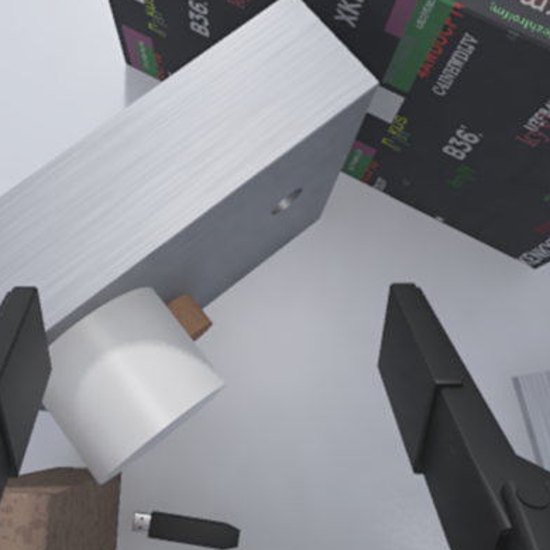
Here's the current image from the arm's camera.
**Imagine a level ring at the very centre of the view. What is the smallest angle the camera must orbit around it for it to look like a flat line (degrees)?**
76

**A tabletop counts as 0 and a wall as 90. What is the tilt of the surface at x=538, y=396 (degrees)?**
0

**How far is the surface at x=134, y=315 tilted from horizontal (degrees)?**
38

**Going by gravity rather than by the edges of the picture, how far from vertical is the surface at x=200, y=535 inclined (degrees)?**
90

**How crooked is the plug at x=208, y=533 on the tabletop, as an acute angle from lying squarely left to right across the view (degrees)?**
7

